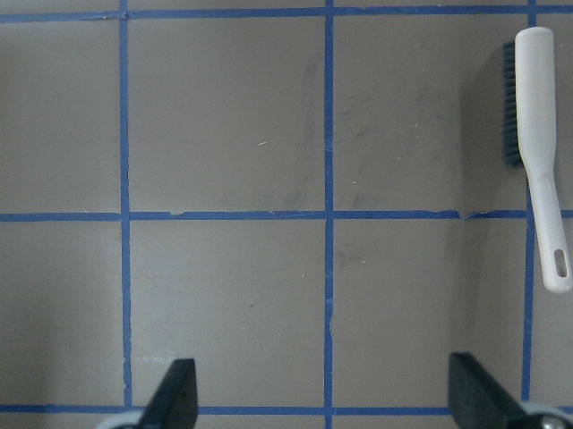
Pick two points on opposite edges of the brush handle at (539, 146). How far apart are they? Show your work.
Real span ≈ 27.2 cm
Edge pixels: (530, 28), (552, 291)
Span in pixels = √((552 - 530)² + (291 - 28)²) = 264 px
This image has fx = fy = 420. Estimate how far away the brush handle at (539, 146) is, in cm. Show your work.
Distance = focal length × real span / span in pixels = 420 × 27.2 / 264 = 43.3 cm
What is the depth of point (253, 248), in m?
0.499
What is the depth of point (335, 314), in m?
0.500
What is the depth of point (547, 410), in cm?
50.0
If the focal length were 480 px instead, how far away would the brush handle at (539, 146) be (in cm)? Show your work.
Distance = focal length × real span / span in pixels = 480 × 27.2 / 264 = 49.5 cm
